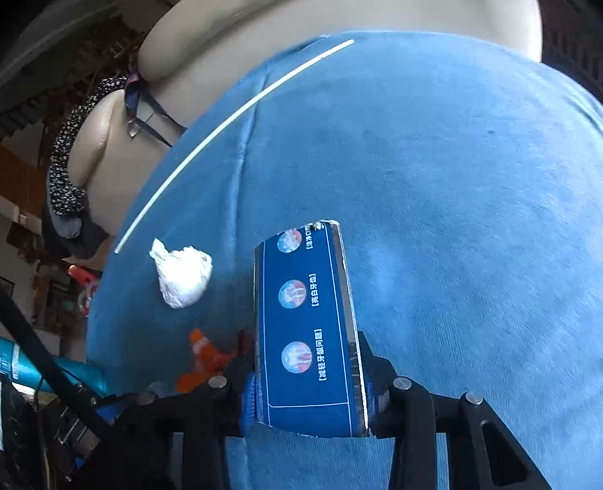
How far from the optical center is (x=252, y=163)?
0.242 m

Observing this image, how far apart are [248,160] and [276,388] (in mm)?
224

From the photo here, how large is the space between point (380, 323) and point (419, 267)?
0.037 m

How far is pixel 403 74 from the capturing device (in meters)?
0.202

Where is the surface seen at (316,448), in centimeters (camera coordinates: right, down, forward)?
(0.8, 11.3, 10.4)

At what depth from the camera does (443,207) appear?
0.428 feet

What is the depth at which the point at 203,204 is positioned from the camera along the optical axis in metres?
0.258

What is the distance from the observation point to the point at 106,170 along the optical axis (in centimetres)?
57.2

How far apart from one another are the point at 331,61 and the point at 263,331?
0.356m

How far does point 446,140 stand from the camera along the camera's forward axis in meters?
0.147

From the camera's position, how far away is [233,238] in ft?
0.677

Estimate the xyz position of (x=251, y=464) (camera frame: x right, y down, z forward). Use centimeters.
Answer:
(-3.5, 14.4, 11.4)

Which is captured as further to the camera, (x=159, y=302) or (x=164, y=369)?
(x=159, y=302)

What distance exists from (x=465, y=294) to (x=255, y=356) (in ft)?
0.349

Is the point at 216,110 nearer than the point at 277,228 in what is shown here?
No

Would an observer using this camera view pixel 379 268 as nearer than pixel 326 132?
Yes

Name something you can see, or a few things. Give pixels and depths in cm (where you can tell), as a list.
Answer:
- blue cloth-covered table [463,187]: 12.8 cm
- thin white stick [225,123]: 33.7 cm
- blue toothpaste box [306,329]: 9.2 cm
- cream leather sofa [262,18]
- wrapper [206,356]: 15.0 cm
- crumpled white tissue ball [181,274]: 17.4 cm

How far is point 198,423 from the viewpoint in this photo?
2.22 inches
